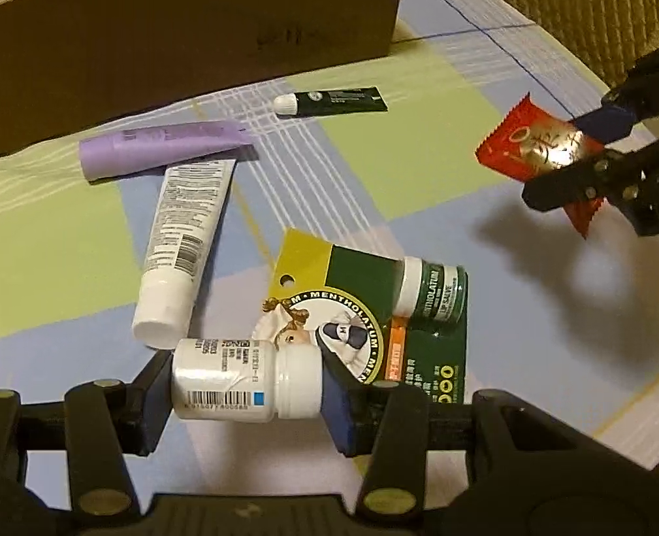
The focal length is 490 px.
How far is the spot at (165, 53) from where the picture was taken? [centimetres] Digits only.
29.4
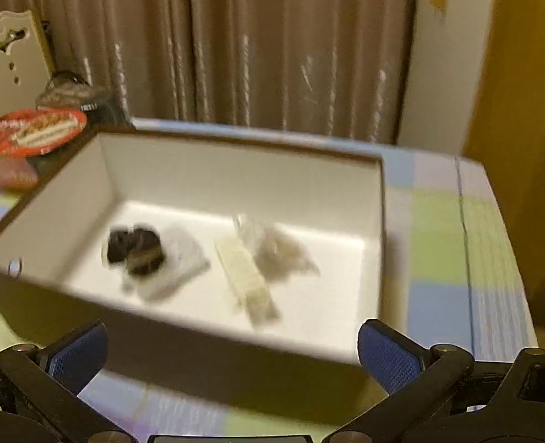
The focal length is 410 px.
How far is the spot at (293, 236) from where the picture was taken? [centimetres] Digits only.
48.7
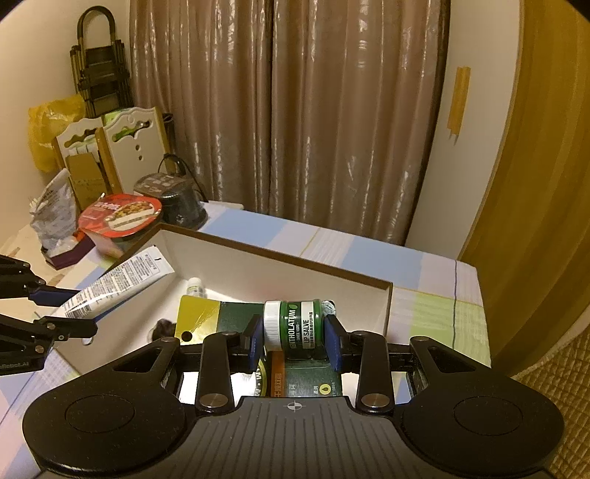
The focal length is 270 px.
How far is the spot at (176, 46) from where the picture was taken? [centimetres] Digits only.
115.0
